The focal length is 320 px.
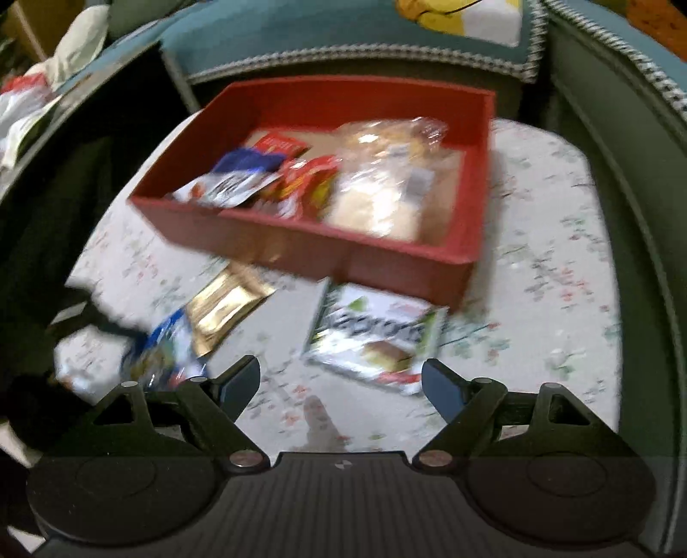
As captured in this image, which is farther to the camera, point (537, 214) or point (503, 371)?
point (537, 214)

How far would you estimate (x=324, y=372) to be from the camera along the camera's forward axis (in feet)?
0.675

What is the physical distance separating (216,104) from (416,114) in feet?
0.692

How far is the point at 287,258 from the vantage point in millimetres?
219

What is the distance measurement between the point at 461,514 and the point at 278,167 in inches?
11.44

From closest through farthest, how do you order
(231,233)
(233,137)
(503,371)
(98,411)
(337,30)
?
(98,411) < (503,371) < (231,233) < (233,137) < (337,30)

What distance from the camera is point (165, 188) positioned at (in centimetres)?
26.3

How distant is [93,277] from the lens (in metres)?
0.294

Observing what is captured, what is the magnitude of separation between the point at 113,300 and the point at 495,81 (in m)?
0.659

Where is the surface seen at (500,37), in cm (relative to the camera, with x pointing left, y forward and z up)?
(-24.9, 34.1, 39.8)

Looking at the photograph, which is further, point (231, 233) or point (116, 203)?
point (116, 203)

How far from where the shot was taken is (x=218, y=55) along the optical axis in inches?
17.90

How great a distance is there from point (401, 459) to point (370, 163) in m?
0.187

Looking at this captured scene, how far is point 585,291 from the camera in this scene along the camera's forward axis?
0.194 meters

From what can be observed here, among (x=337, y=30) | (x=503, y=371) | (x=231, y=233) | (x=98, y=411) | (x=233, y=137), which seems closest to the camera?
(x=98, y=411)

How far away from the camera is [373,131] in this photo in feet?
0.817

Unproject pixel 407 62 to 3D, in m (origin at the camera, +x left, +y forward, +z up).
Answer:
(-0.111, 0.443, 0.392)

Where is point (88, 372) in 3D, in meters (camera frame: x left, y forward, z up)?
(0.257, 0.239, -0.083)

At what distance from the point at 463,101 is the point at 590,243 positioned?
165 millimetres

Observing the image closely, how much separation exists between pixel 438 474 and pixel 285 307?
19.2 centimetres

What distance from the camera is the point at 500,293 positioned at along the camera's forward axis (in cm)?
20.7

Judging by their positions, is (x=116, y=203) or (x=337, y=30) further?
(x=337, y=30)

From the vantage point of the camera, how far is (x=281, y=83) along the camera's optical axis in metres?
0.278
